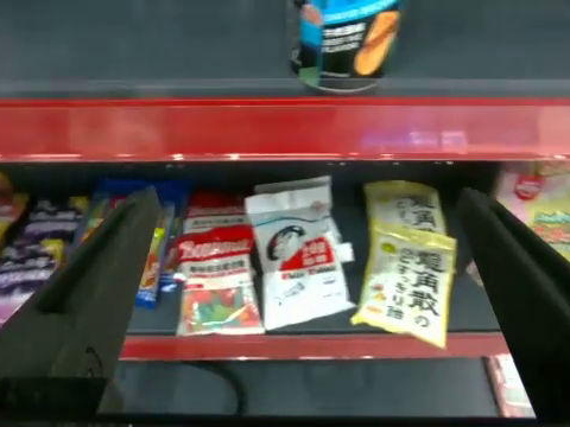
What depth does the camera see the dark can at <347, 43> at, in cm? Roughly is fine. Roughly 22 cm
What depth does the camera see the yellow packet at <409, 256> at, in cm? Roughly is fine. Roughly 63 cm
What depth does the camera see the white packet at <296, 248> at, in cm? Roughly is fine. Roughly 61 cm
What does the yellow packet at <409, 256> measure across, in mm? Roughly 125 mm
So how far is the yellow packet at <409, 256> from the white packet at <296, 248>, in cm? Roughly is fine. Roughly 18 cm
